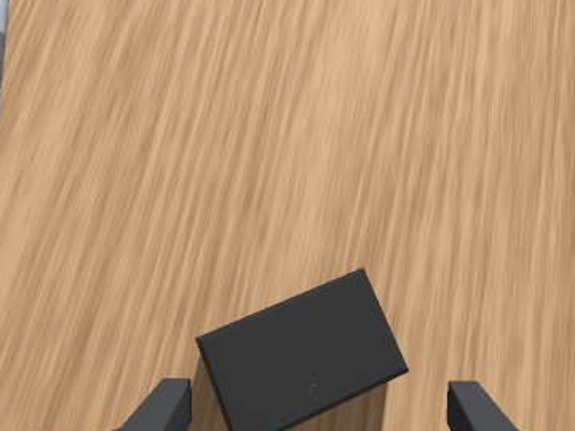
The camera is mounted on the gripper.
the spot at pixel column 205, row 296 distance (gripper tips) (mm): 43
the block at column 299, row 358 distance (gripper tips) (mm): 15
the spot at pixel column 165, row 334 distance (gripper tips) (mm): 46
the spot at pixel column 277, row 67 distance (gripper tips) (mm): 101
